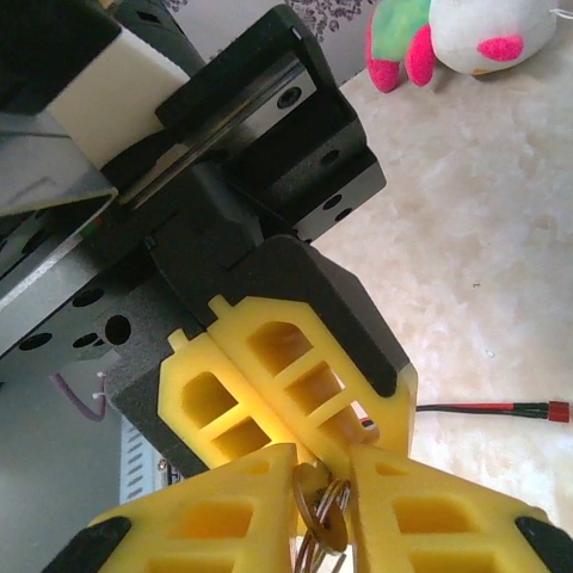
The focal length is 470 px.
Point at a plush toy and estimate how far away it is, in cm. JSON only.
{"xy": [478, 36], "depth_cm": 41.0}
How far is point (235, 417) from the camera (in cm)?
9.5
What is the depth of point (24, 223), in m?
0.09
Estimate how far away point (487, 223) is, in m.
0.37
